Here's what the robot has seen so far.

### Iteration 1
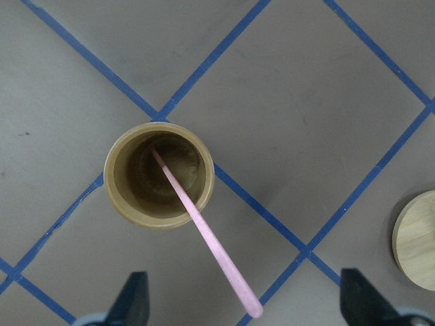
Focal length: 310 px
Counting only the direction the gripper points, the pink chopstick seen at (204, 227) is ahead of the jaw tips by 5.7 centimetres.
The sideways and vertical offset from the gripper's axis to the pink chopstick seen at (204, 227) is 2.2 centimetres left and 0.9 centimetres up.

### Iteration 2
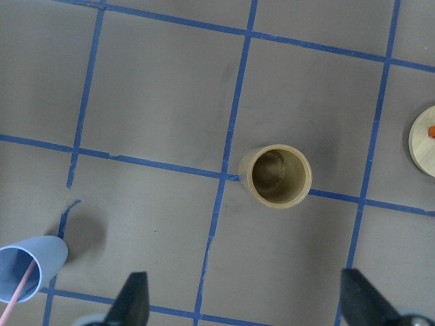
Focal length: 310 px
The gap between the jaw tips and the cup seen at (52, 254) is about 40.2 centimetres.
